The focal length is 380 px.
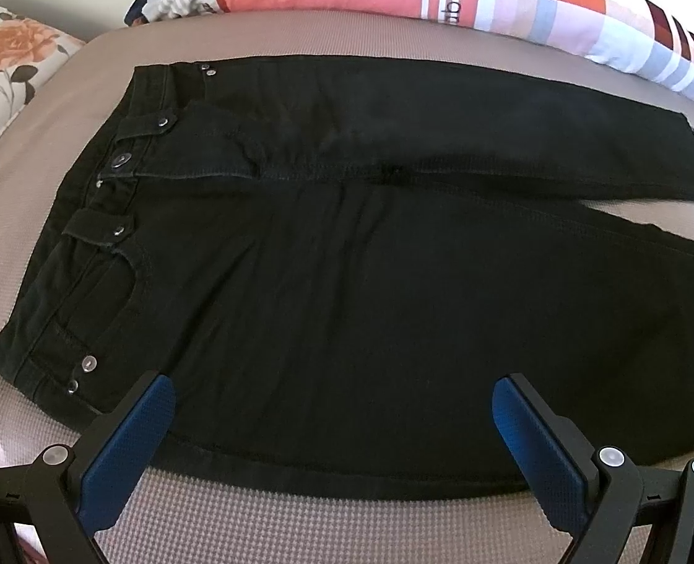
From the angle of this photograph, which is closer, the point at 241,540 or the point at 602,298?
the point at 241,540

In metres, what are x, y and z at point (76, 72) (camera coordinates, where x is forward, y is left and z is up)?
(0.384, 0.388, 0.298)

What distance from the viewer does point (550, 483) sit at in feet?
0.24

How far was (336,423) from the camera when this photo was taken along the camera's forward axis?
190 mm

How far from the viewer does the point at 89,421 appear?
17.3 centimetres

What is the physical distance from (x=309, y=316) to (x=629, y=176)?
0.34 m

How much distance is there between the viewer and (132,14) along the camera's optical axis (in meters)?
0.46

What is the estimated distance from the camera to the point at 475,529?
160 millimetres

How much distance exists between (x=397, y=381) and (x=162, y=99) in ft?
1.06

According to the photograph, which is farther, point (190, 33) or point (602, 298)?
point (190, 33)

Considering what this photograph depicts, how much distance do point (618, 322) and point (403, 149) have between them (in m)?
0.20

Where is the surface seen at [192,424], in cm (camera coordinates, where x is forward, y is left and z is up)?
(18.4, 8.2, -7.8)

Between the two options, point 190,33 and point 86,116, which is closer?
point 86,116

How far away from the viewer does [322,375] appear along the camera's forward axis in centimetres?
20.2

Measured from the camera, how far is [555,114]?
336mm

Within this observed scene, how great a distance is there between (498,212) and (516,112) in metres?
0.15

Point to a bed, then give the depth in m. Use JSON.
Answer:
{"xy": [330, 555], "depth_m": 0.155}

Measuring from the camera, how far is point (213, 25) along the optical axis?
0.43 meters
